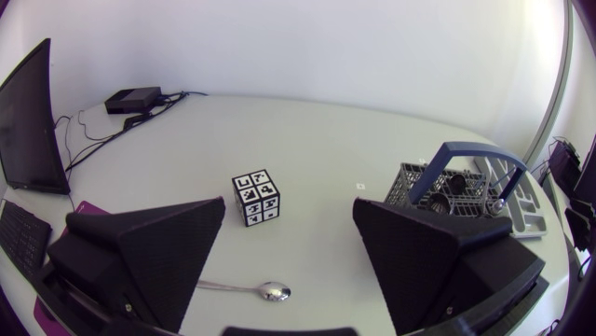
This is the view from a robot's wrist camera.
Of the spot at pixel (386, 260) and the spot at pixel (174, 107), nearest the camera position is the spot at pixel (386, 260).
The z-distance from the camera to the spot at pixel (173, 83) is seven hundred one millimetres.
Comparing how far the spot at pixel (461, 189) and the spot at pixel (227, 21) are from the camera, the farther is the spot at pixel (227, 21).
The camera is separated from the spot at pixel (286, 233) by three hundred twenty-four millimetres.
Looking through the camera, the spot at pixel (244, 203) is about two hundred ninety-four millimetres away.
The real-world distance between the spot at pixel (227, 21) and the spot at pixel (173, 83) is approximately three hundred twenty-four millimetres.
